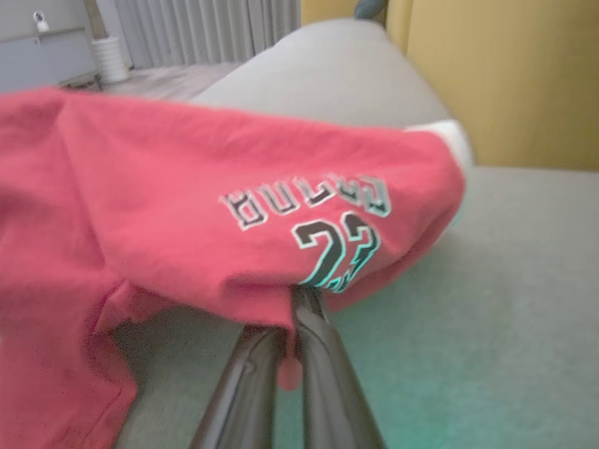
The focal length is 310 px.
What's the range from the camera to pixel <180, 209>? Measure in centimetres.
10.0 cm
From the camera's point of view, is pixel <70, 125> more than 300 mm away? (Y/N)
N
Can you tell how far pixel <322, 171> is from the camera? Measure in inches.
5.1 in
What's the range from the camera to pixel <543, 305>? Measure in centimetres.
14.2 cm
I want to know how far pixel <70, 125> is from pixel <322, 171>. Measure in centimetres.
10.2 cm
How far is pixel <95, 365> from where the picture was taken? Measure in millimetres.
105 mm
